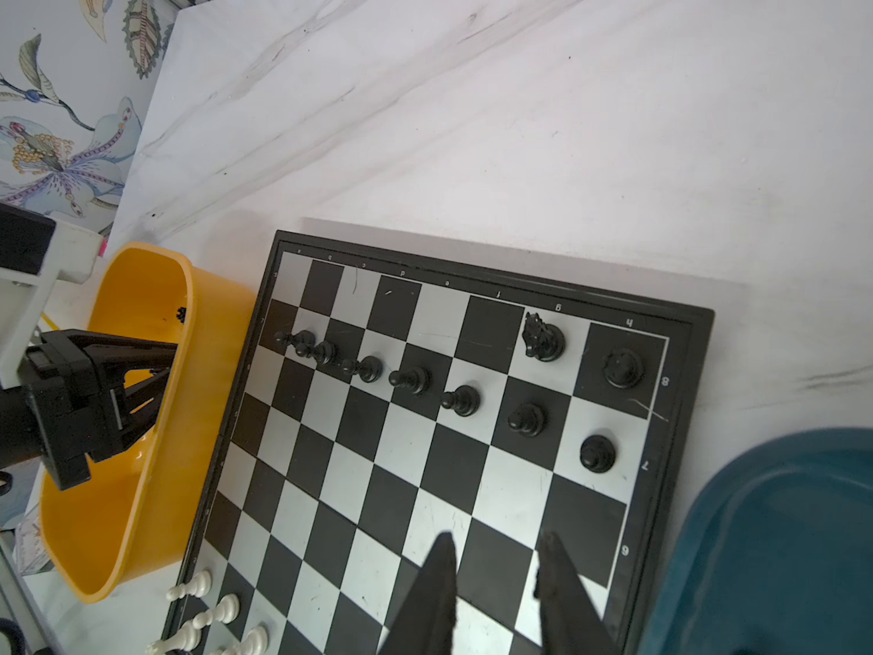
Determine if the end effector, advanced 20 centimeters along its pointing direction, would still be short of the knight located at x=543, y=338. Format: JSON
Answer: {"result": false}
